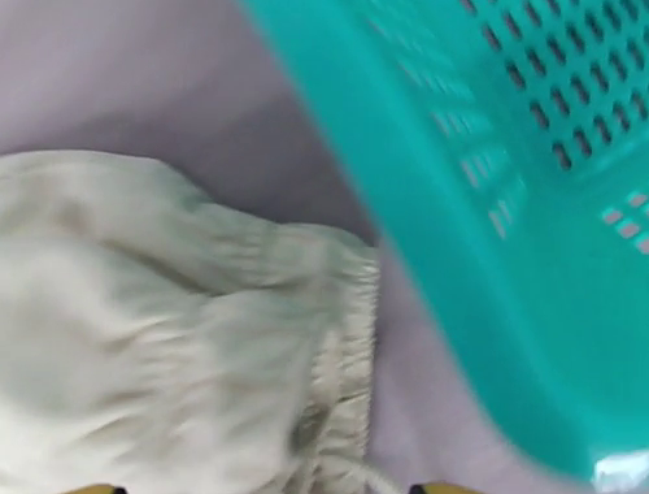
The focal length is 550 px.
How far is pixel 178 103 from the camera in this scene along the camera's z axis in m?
0.20

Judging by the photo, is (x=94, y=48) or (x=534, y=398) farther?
(x=94, y=48)

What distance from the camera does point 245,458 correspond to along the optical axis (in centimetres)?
15.0

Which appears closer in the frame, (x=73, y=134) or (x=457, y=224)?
(x=457, y=224)

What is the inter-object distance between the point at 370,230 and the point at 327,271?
2.1 cm

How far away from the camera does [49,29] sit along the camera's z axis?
21.2cm

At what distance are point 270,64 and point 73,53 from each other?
0.09 metres

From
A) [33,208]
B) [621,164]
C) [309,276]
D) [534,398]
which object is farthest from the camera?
[33,208]

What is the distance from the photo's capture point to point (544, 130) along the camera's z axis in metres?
0.17

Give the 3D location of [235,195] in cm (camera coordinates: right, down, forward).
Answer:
(-3.2, -1.9, 19.8)

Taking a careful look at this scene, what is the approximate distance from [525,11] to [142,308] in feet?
0.52

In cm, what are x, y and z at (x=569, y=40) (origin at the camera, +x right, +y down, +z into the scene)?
(8.5, -6.9, 16.2)

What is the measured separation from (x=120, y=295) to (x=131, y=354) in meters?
0.02

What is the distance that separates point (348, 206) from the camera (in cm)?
18.9

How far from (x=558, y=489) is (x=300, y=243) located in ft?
0.45

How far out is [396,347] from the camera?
0.624 ft

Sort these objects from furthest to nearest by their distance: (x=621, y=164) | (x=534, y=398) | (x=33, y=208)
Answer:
(x=33, y=208), (x=621, y=164), (x=534, y=398)

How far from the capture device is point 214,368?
15.3cm

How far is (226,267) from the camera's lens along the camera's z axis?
0.649 feet

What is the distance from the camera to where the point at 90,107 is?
21.0cm

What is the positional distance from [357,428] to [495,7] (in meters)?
0.16

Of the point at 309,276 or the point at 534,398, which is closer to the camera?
the point at 534,398

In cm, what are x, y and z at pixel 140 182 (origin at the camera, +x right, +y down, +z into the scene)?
(-7.2, -2.5, 20.6)
